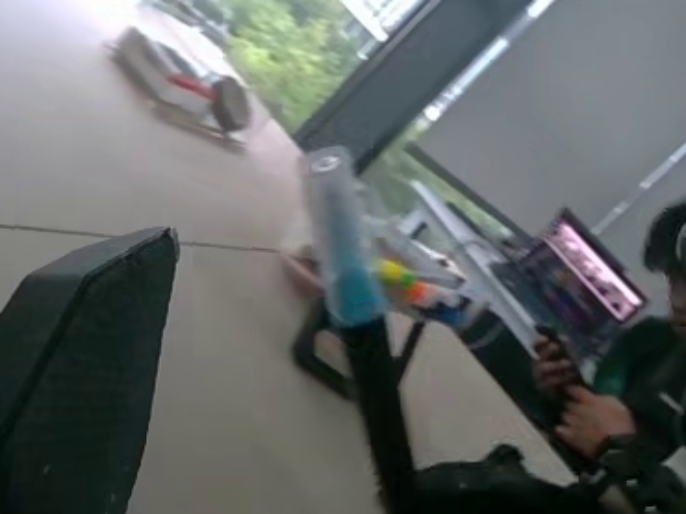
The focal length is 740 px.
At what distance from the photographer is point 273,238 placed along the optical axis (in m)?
0.555

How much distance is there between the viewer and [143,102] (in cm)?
56.1

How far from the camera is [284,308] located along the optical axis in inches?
18.50

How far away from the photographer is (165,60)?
596 mm

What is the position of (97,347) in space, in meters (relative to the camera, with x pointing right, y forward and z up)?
(-0.025, 0.076, -0.009)

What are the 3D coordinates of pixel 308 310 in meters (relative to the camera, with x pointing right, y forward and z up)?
(-0.024, 0.498, -0.036)

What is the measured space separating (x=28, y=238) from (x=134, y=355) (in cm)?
24.8

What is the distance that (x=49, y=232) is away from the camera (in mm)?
323

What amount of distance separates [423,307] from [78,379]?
15.81 inches

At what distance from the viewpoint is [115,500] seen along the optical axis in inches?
3.05

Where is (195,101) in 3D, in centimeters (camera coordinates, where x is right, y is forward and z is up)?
(-12.0, 59.0, 12.7)

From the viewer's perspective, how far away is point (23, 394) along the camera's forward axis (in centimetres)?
6.3

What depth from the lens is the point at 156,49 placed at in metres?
0.601

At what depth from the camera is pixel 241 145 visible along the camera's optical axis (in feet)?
2.235
